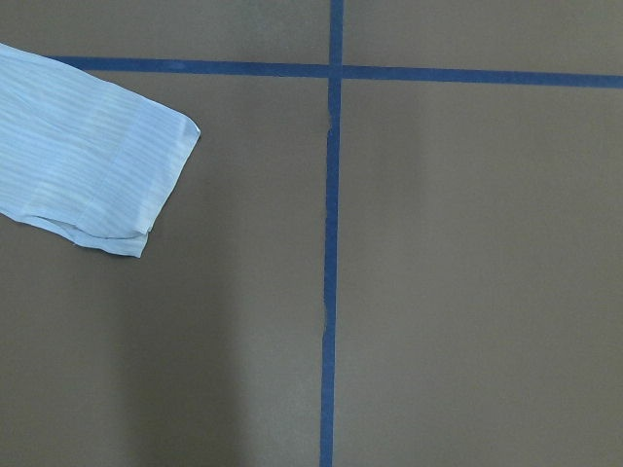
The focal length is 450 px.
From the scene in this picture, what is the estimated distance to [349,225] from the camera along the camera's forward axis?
0.355m

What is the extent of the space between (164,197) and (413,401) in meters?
0.254

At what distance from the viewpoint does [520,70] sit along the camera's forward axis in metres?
0.359

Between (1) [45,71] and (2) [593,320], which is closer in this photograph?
(1) [45,71]

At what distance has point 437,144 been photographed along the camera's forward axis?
1.171ft

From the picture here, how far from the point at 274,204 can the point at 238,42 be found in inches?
5.06

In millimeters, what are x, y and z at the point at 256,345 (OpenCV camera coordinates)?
(-44, 89, 353)

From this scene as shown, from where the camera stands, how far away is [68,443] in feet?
1.139

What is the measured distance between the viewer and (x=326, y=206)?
1.161 feet

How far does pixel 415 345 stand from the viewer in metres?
0.359

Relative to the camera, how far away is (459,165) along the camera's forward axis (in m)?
0.358

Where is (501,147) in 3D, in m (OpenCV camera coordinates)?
(0.151, -0.068, 0.360)

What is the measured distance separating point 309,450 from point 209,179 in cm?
22.8

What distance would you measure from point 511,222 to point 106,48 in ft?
1.129

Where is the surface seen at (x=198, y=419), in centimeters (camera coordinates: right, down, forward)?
(-9.0, 14.7, 35.2)

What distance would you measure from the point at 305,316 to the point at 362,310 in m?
0.046

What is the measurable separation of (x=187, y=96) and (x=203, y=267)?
0.434 ft

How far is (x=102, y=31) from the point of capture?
13.49 inches

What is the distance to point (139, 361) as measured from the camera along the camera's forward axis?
349mm
